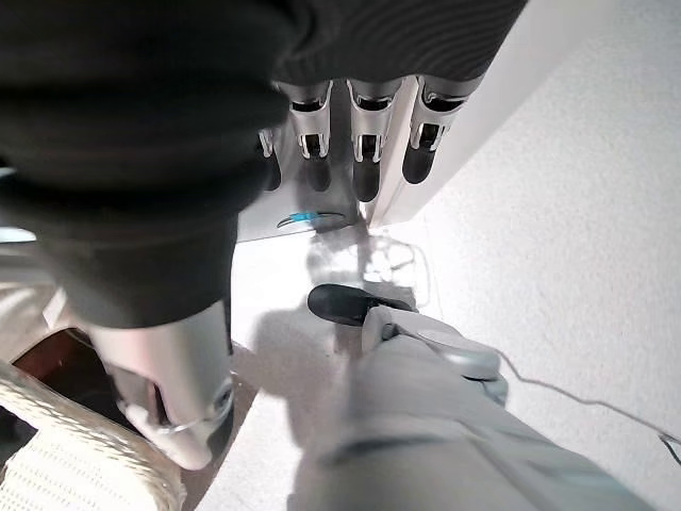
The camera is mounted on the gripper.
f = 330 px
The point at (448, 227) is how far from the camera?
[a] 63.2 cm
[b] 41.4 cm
a

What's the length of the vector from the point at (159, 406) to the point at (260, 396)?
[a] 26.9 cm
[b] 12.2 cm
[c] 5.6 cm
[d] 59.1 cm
d

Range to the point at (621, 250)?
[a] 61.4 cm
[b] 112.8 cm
a

